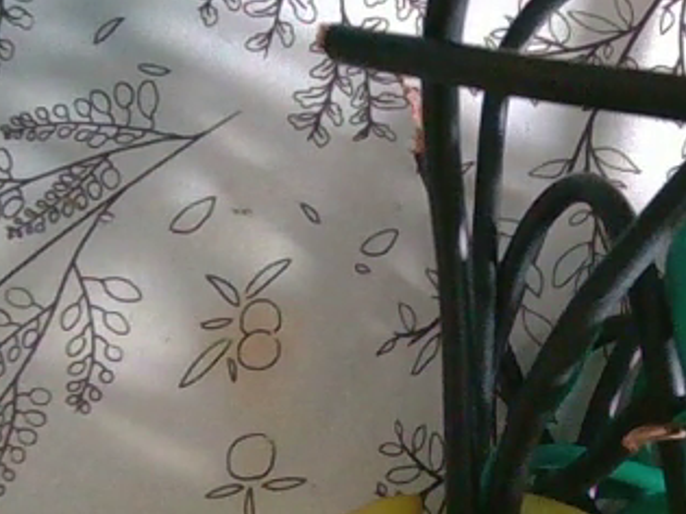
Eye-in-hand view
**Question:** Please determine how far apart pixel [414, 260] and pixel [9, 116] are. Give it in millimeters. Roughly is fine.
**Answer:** 54 millimetres

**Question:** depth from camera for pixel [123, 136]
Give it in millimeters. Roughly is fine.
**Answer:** 111 millimetres

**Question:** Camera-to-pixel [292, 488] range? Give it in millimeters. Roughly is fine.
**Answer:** 104 millimetres

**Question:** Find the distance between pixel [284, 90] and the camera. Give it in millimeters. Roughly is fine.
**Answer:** 114 millimetres

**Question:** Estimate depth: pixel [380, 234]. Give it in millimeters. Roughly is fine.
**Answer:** 110 millimetres

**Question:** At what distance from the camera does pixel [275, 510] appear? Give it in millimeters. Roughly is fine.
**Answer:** 103 millimetres

